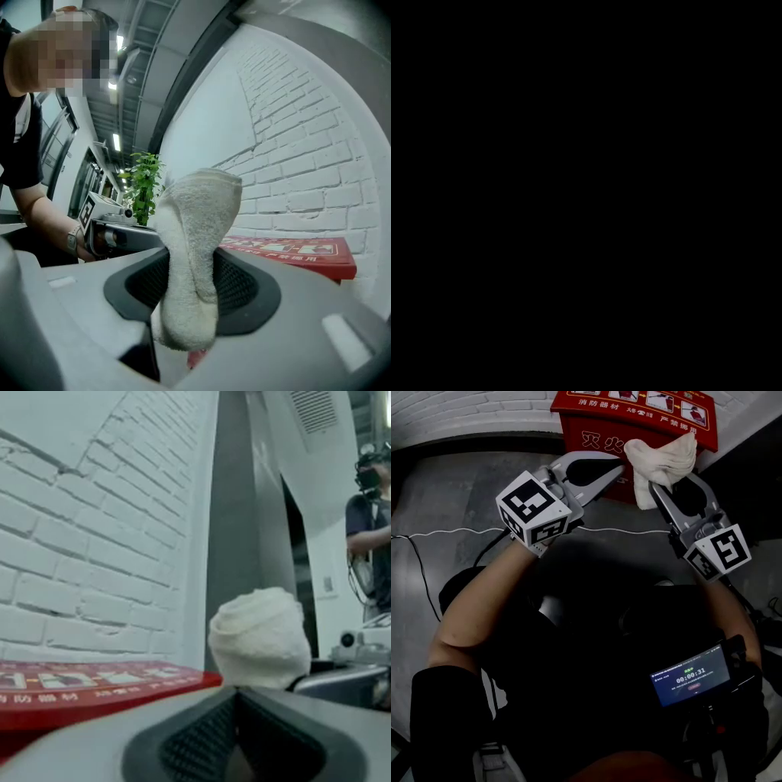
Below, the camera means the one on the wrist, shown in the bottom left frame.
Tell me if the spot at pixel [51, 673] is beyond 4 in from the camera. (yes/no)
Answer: Yes
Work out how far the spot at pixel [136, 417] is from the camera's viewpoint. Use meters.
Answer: The spot at pixel [136, 417] sits about 0.538 m away.
